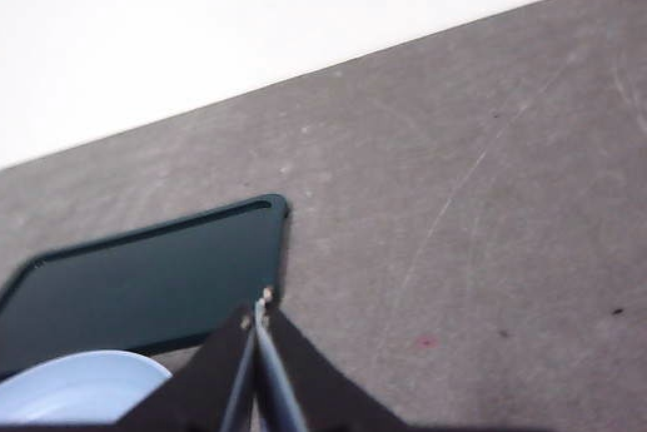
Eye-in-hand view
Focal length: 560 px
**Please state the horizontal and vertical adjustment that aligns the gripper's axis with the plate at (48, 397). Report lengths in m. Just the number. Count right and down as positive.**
-0.13, +0.17

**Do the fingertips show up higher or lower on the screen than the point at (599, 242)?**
lower

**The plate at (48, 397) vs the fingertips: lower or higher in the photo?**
lower

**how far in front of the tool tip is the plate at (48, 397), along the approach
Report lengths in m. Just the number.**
0.17

